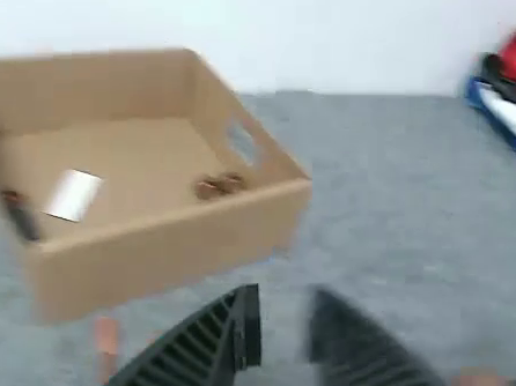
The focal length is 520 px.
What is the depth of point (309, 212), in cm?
45.1
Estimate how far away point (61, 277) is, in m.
0.29
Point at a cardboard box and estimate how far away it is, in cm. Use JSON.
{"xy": [148, 121], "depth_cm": 47.7}
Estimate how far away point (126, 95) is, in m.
0.45
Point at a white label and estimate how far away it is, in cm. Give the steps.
Position in the image: (74, 194)
Endpoints: (56, 187), (89, 204)
Size in the image = √((89 - 56)² + (204 - 187)²) = 37 px
Actual size ≈ 2.7 cm
Distance from the camera = focal length · actual size / size in the image = 520 · 2.7 / 37 = 37.9 cm
